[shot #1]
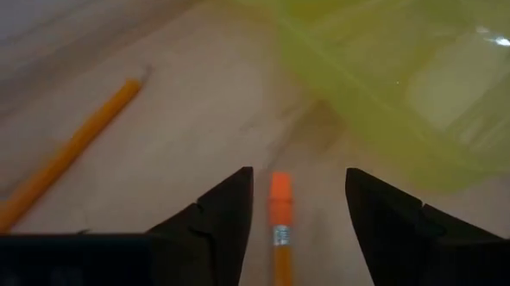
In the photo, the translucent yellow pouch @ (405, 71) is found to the right of the gripper.
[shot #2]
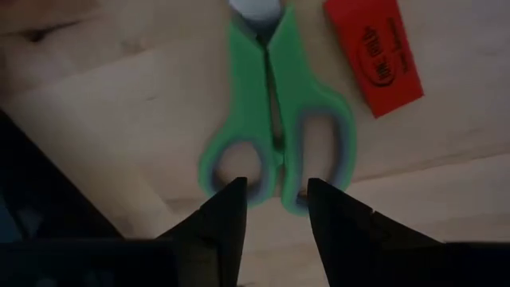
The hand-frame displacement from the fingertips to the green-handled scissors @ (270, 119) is 0.4 cm to the left, 2.6 cm up and 1.9 cm forward.
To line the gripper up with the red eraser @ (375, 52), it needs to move 3.5 cm to the right.
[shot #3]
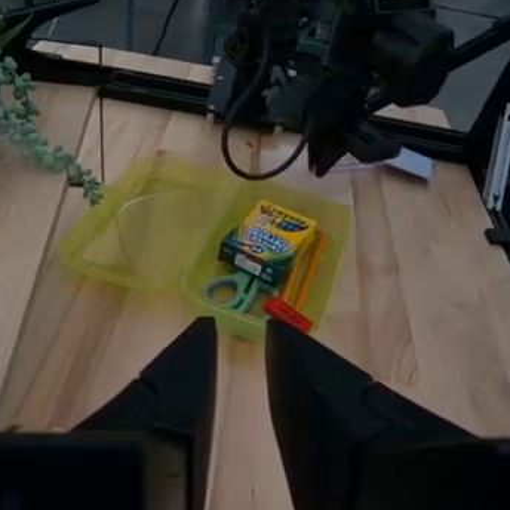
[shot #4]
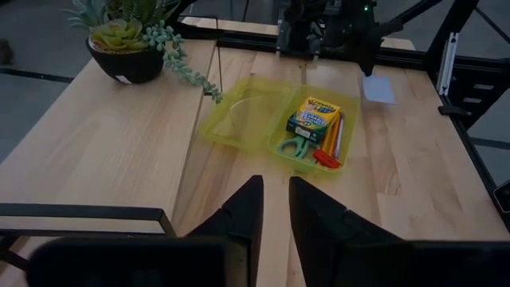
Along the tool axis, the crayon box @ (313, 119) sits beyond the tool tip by 39.7 cm.
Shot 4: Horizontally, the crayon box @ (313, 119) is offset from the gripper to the right.
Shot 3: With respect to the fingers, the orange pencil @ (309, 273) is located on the right.
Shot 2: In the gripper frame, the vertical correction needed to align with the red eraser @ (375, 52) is 5.5 cm up.
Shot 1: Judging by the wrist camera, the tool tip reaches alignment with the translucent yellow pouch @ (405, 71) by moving up.
